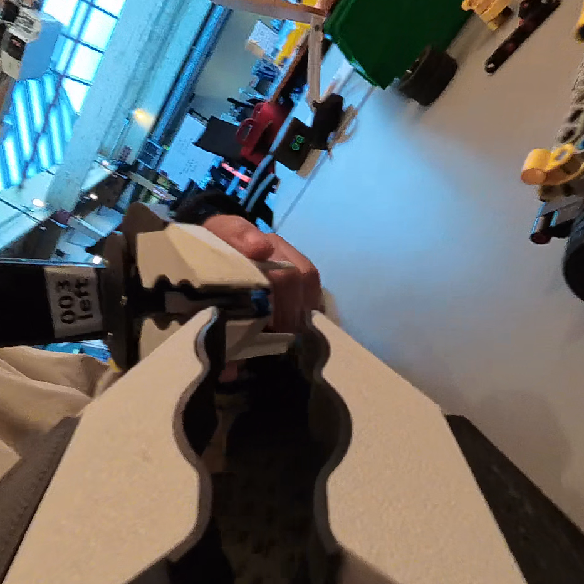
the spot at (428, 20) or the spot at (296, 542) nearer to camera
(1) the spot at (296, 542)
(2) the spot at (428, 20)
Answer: (1) the spot at (296, 542)
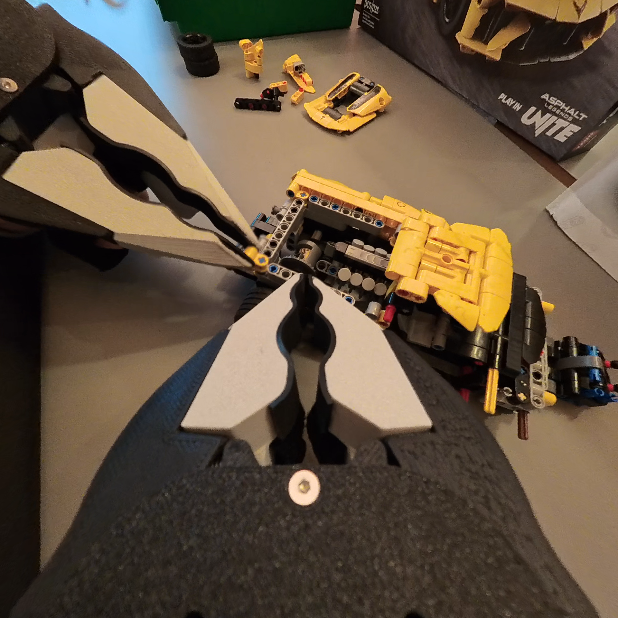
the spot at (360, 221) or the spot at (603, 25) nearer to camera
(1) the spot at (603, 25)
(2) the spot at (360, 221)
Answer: (2) the spot at (360, 221)
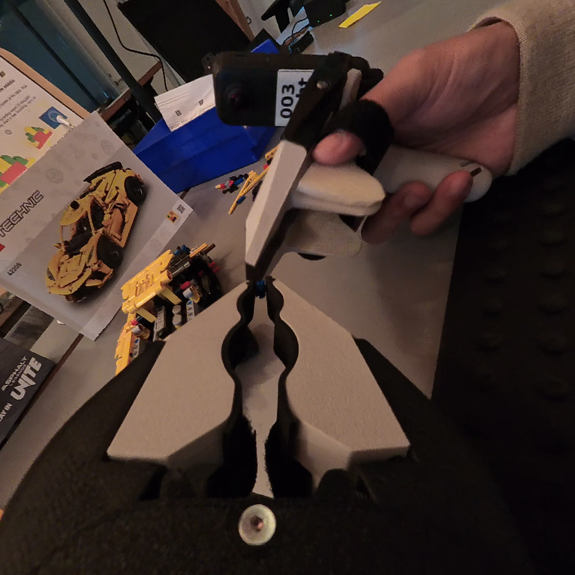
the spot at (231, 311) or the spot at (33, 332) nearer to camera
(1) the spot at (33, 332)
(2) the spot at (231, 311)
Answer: (2) the spot at (231, 311)
